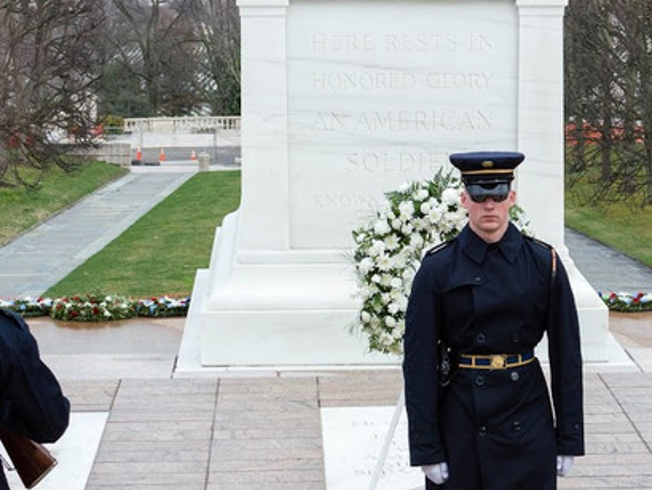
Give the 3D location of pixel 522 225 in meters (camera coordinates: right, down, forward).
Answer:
(0.71, -0.07, 7.09)

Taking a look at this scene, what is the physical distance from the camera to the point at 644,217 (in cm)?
3440

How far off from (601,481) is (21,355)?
397 centimetres

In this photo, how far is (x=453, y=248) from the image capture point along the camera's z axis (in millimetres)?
5559

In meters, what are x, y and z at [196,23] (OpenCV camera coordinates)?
(-3.85, -6.66, 60.36)

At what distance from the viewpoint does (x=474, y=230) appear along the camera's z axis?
18.1 feet

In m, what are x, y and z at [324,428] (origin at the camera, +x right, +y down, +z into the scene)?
(-0.01, 0.85, 9.12)

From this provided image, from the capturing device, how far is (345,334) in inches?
417

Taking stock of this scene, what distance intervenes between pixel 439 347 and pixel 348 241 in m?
5.54

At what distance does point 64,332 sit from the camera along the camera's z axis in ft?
39.9

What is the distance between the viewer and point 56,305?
41.5 ft

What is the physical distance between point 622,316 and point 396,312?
502 cm

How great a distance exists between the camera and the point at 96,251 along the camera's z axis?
30405 millimetres

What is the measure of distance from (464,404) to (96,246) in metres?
26.1

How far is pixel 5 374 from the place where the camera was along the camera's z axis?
4.67 metres

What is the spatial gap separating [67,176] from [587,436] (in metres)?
35.6

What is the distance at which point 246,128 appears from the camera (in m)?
10.8
